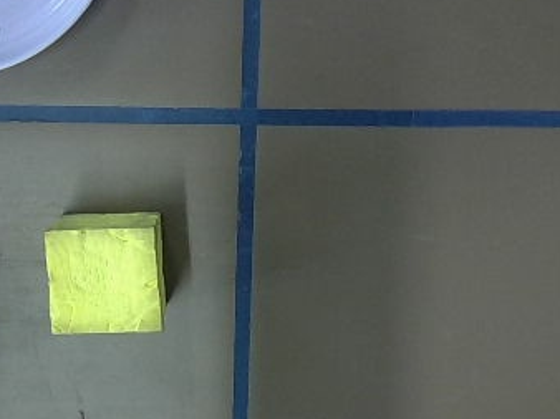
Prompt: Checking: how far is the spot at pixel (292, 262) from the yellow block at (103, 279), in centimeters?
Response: Around 12.5 centimeters

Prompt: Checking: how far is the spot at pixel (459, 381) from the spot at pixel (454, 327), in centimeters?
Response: Around 3.8 centimeters

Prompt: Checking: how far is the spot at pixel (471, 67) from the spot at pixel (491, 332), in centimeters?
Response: Around 16.6 centimeters

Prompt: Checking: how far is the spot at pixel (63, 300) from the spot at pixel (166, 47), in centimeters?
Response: Around 16.0 centimeters

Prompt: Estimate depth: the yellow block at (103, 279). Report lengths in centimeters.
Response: Around 41.2 centimeters

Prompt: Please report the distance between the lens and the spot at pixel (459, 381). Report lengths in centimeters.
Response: Around 50.4 centimeters

